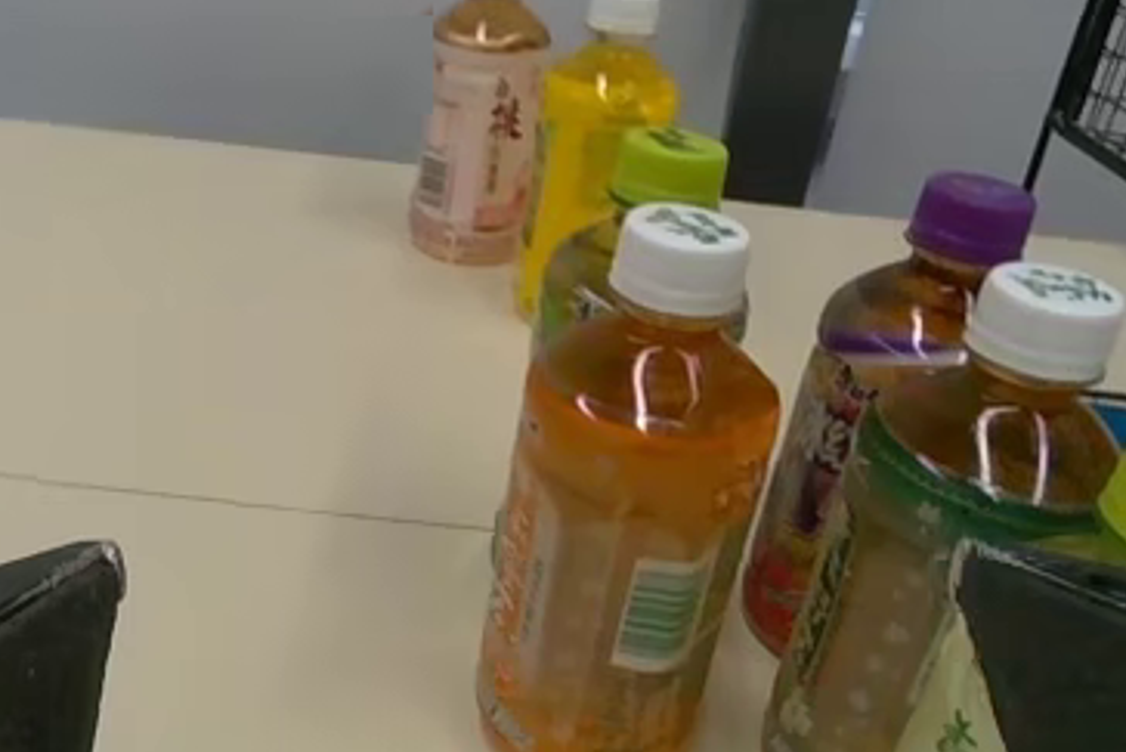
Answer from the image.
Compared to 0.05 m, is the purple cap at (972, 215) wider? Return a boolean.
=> false
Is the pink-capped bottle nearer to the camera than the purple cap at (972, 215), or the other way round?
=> The purple cap.
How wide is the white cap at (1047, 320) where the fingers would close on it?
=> I'd estimate 0.028 m.
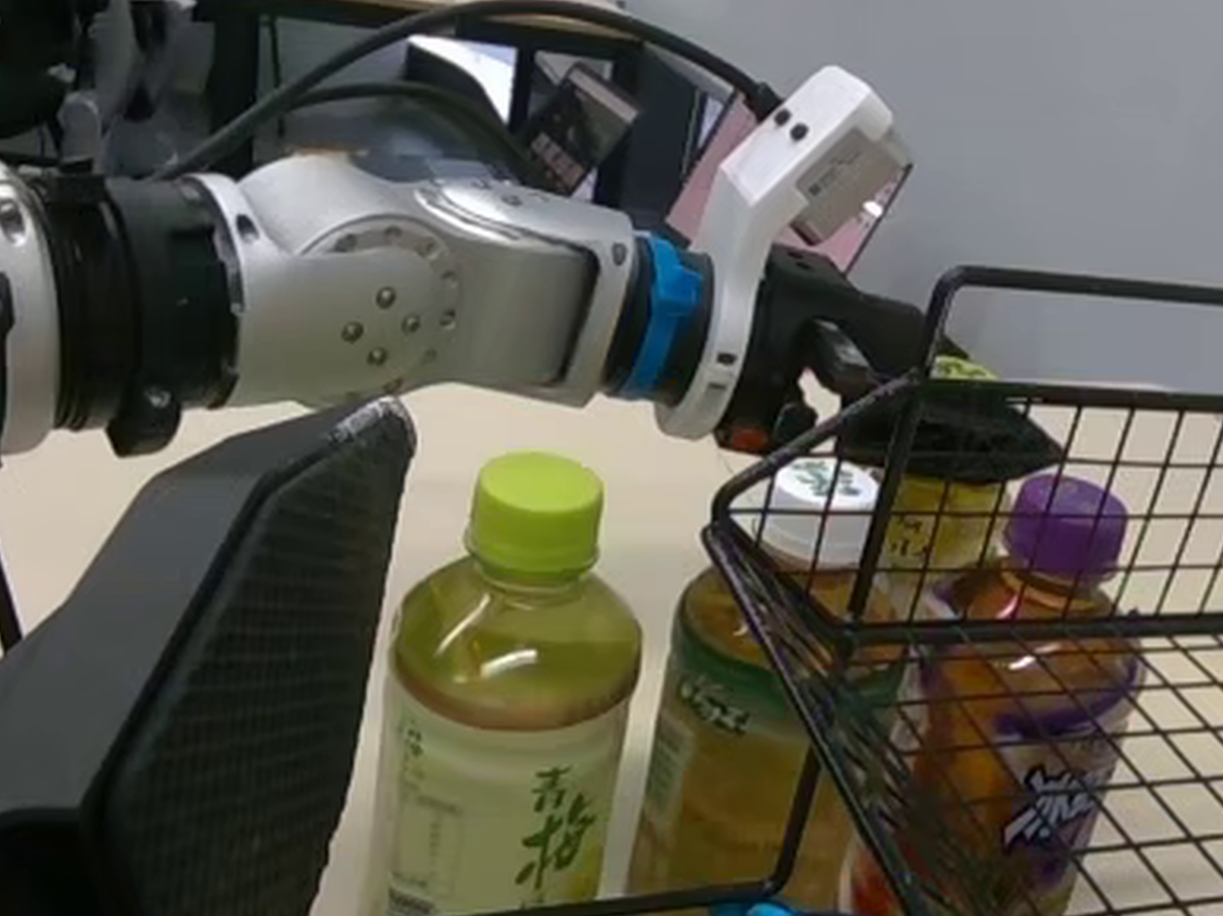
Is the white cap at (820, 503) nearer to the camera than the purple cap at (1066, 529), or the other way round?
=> The white cap.
